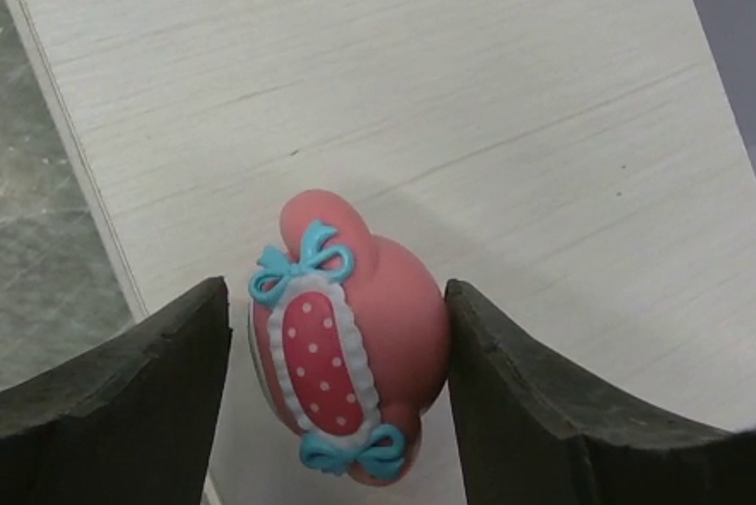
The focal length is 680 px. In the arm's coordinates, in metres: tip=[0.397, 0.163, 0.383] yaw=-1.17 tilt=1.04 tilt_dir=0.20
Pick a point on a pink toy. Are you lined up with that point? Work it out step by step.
Pink toy: at (348, 308)
Where the gripper would land, going straight down: (334, 295)
Offset right in the picture ≈ -0.007 m, after correcting for the viewing angle (in raw pixels, the point is right of the landing spot)
Offset up in the picture ≈ -0.002 m
Picture right, in the arm's axes = (cos(yaw), sin(yaw)) = (cos(-1.17), sin(-1.17)) = (0.390, -0.921)
Picture up, in the arm's axes = (-sin(yaw), cos(yaw)) = (0.921, 0.390)
Move = offset right × picture right + offset up × picture up = -0.007 × (0.390, -0.921) + (-0.002) × (0.921, 0.390) = (-0.005, 0.006) m
New position = tip + move = (0.397, 0.163) + (-0.005, 0.006) = (0.392, 0.169) m
Length of the move = √((-0.005)² + 0.006²) = 0.008 m
Lined up (within 0.02 m)? 0.008 < 0.02, so yes
